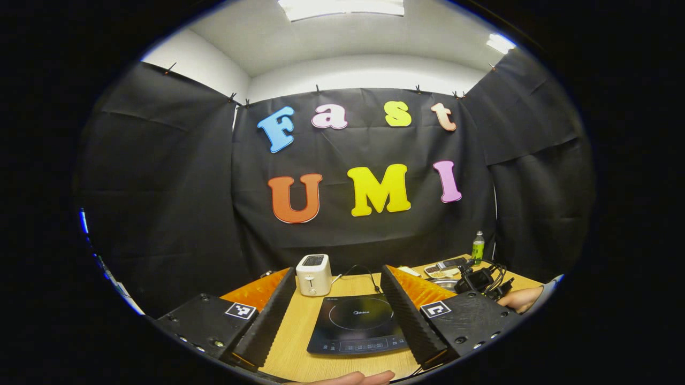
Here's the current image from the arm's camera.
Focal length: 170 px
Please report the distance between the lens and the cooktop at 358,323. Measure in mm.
approximately 348 millimeters
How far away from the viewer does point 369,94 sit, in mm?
approximately 947 millimeters
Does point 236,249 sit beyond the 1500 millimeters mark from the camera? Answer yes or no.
no
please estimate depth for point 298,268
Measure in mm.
approximately 584 millimeters
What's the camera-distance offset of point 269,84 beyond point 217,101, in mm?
approximately 717 millimeters
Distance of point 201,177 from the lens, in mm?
approximately 670 millimeters
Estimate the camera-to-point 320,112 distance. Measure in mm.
approximately 947 millimeters
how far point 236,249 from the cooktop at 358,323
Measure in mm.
approximately 775 millimeters
